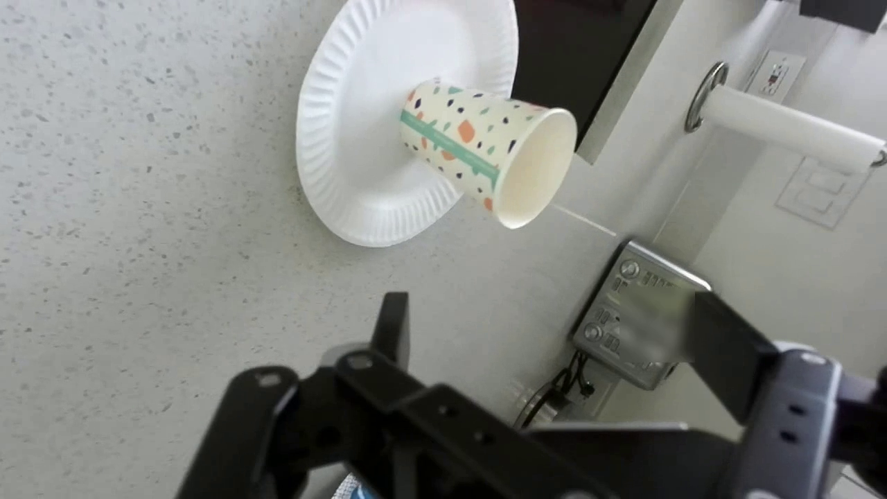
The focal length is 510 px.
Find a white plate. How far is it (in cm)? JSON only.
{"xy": [398, 42], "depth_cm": 34.6}
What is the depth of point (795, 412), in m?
0.091
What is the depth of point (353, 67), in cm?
32.6
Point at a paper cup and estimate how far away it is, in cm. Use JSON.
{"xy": [494, 141], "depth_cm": 32.9}
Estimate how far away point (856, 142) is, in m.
0.836
